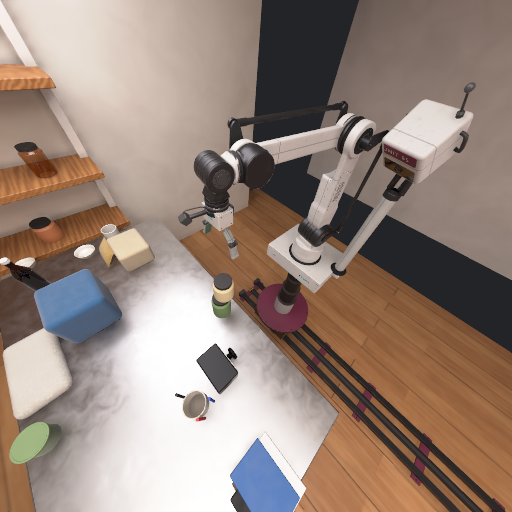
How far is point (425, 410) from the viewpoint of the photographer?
1562 millimetres

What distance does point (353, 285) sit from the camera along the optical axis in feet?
7.485

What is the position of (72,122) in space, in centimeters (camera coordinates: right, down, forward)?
(-117.6, -85.5, 122.8)

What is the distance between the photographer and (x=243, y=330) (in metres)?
1.034

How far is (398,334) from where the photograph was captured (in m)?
1.948

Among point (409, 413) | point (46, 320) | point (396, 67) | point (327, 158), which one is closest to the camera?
point (46, 320)

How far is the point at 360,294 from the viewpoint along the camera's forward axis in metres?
2.210

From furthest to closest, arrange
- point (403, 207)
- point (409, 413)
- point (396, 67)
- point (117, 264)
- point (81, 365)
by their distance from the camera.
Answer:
point (403, 207)
point (396, 67)
point (409, 413)
point (117, 264)
point (81, 365)

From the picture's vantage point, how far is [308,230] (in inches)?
37.75

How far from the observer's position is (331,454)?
135.0cm

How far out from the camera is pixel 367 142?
602 mm

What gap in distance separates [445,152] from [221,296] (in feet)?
2.983

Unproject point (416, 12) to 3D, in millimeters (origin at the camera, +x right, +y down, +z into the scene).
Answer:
(1728, -2622, 2063)

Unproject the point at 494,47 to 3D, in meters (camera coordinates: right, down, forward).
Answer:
(2.298, -2.009, 1.846)

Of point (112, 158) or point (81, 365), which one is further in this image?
point (112, 158)

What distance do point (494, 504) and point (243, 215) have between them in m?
3.286

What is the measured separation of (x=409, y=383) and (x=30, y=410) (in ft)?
8.048

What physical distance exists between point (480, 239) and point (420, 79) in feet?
7.157

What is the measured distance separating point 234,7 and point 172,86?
0.749 meters

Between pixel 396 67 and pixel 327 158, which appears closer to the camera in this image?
pixel 396 67

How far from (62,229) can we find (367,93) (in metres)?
3.838

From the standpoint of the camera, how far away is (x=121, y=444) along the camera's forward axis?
72.7 centimetres

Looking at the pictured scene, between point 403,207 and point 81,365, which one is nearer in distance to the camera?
point 81,365
